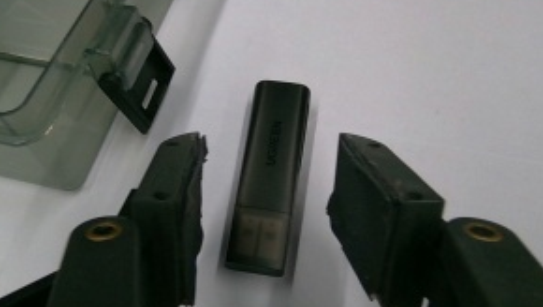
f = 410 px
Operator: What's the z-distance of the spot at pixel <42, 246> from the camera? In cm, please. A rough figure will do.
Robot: Around 11 cm.
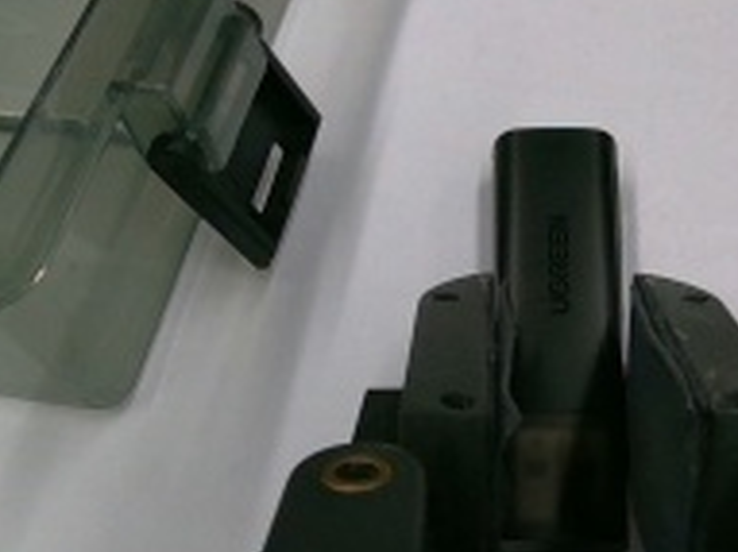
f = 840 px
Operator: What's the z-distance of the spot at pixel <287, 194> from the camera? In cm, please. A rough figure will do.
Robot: Around 13 cm.
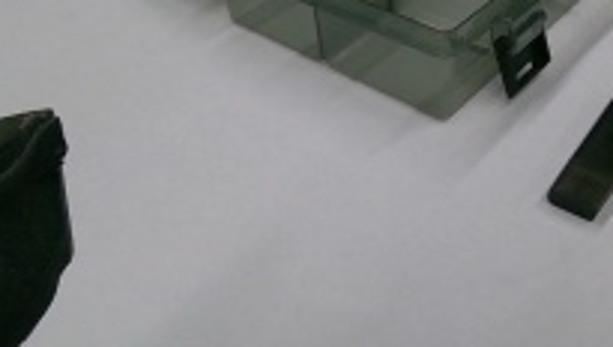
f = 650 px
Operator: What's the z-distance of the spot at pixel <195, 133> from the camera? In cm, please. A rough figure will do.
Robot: Around 26 cm.
